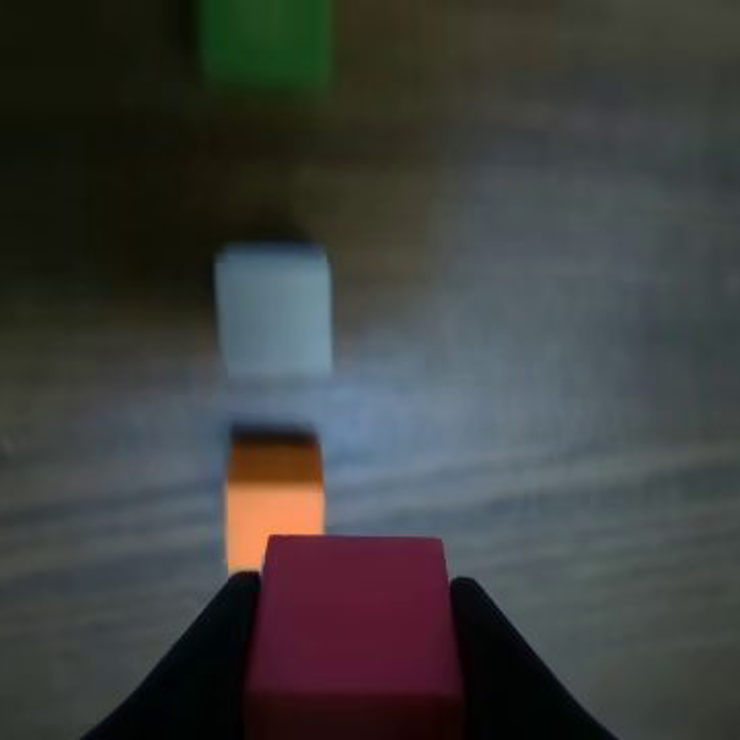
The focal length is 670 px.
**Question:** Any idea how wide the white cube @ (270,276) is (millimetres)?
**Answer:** 28 millimetres.

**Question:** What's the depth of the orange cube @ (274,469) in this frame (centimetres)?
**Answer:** 17.8 centimetres.

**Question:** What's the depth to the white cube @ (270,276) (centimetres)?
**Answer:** 16.3 centimetres.

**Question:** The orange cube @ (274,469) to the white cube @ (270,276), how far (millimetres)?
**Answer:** 52 millimetres.

